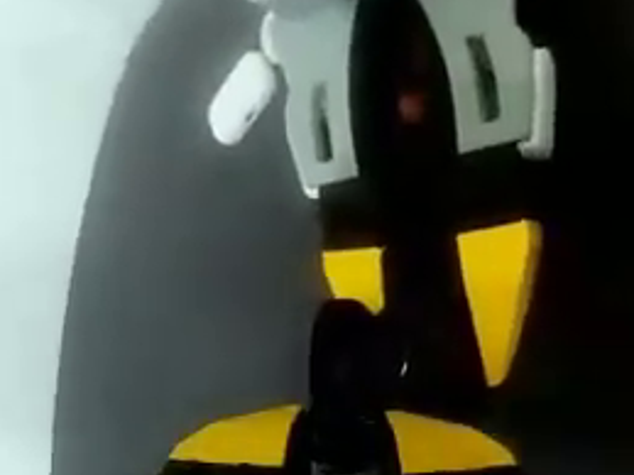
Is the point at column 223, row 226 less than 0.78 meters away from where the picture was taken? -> Yes
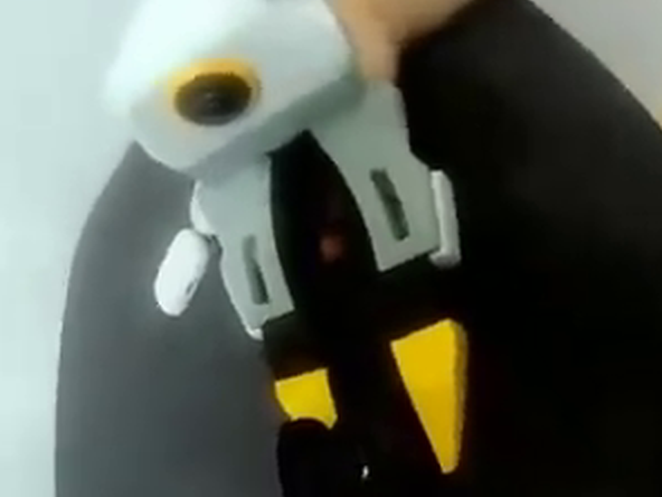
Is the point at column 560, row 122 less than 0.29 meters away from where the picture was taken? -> Yes
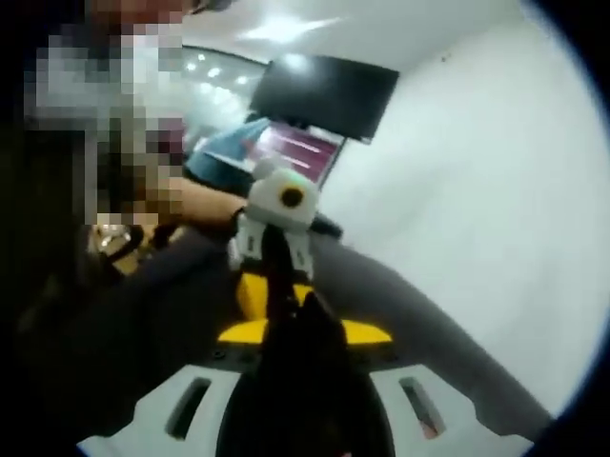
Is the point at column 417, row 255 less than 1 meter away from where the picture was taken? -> Yes
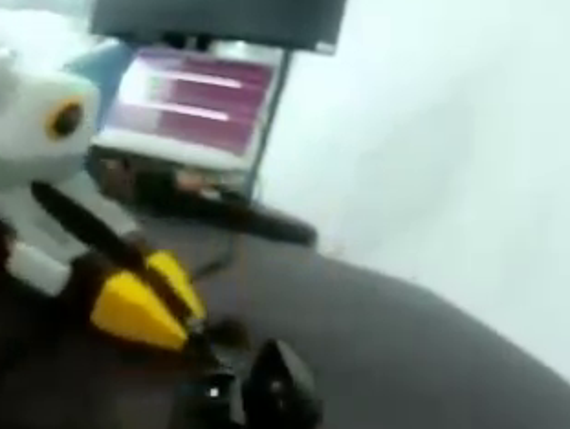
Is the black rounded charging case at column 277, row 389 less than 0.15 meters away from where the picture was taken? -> Yes
